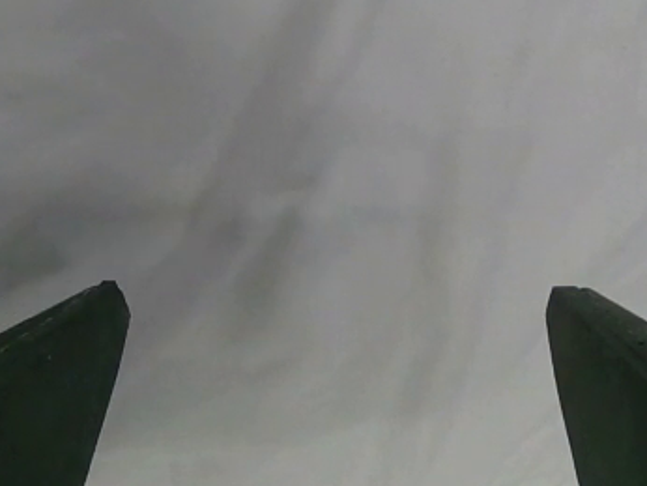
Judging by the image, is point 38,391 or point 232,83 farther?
point 232,83

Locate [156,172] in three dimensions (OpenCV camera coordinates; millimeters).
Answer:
(-38, -16, 170)

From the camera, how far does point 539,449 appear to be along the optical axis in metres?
0.267

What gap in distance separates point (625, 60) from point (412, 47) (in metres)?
0.078

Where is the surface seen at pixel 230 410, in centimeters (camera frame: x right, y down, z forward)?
(-2.5, 4.5, 20.2)

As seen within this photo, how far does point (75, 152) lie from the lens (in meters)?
0.161

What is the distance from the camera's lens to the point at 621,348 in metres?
0.107

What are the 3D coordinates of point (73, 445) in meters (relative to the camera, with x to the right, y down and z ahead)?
(-0.042, 0.034, 0.128)

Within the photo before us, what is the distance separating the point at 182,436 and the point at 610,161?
0.509 ft

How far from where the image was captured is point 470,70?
0.644 feet

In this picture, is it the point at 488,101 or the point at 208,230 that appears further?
the point at 488,101

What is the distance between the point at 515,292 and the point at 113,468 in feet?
0.424

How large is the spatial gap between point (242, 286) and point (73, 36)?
0.238ft

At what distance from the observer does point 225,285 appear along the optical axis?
188mm

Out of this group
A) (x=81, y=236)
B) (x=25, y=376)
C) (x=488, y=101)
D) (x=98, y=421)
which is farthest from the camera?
(x=488, y=101)

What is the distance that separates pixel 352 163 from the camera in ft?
0.626

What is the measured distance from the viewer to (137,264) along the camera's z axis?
176mm

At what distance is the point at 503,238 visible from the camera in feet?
0.730

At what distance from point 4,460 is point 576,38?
18.1 centimetres

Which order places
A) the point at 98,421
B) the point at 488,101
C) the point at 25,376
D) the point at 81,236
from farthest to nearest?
the point at 488,101 → the point at 81,236 → the point at 98,421 → the point at 25,376

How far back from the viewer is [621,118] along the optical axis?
8.92 inches

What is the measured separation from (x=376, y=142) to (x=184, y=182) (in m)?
0.051

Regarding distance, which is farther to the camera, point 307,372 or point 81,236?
point 307,372
